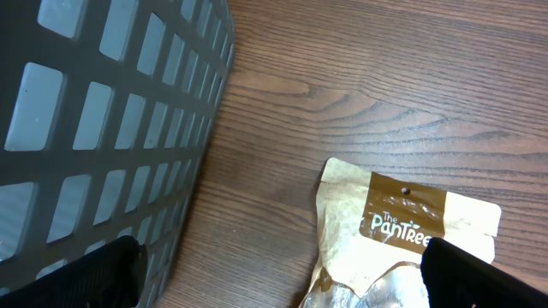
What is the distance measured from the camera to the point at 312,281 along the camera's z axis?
0.262 metres

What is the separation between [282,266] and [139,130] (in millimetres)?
204

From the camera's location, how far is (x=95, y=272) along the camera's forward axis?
0.237 feet

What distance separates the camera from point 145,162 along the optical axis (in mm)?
167

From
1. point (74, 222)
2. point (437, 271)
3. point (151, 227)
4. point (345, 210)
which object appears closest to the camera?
point (437, 271)

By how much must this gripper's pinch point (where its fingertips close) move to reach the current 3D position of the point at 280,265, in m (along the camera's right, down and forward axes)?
(0.006, 0.080, 0.190)

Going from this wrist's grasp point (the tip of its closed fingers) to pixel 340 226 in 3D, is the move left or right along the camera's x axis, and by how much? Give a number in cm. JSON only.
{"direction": "right", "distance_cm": 5.9}

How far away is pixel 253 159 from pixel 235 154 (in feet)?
0.066

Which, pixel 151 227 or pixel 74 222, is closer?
pixel 74 222

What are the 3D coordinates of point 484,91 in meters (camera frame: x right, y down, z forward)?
(0.194, -0.059, 0.256)

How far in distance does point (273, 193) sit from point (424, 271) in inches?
7.85

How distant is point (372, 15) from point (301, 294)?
11.33 inches

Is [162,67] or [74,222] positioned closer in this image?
[74,222]

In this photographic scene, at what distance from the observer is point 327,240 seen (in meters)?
0.250

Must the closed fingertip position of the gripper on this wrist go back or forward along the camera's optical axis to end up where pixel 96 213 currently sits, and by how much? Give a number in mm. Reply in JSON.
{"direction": "forward", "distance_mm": 38}

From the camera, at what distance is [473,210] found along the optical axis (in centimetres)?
24.8

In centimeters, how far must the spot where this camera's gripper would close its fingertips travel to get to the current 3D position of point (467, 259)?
5.7

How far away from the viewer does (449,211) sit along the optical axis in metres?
0.249

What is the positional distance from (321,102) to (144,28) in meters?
0.186

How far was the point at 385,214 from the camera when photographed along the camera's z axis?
0.245 metres

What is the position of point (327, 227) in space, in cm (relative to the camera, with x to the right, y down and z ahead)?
(4.7, 6.5, 25.2)

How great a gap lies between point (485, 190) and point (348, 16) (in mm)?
211

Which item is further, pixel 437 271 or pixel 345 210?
pixel 345 210

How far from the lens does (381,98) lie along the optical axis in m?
0.270

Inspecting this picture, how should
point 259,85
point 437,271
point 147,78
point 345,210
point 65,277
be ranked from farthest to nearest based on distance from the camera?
point 259,85
point 345,210
point 147,78
point 437,271
point 65,277

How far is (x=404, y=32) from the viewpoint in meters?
0.266

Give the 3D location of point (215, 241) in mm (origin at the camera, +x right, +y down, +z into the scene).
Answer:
(-64, 93, 296)
